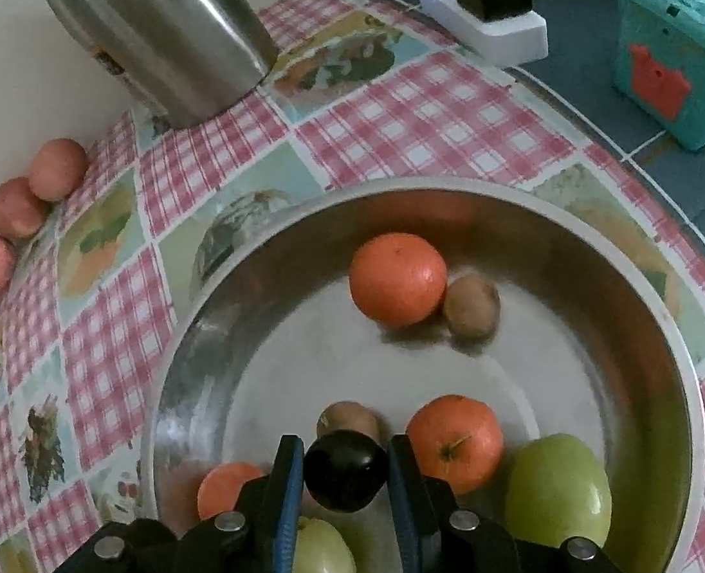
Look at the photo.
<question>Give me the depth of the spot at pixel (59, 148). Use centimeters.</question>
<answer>Seen from the camera, the spot at pixel (59, 148) lies at a depth of 32.1 cm.</answer>
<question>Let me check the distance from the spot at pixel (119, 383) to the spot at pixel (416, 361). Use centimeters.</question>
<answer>Taking depth into account, the spot at pixel (119, 383) and the spot at pixel (416, 361) are 18.9 cm apart.</answer>
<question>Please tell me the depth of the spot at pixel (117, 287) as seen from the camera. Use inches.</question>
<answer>The spot at pixel (117, 287) sits 9.9 in from the camera.</answer>
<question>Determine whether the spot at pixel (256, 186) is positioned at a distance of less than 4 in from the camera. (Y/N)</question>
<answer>N.</answer>
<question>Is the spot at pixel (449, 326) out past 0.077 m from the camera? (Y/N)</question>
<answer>Y.</answer>
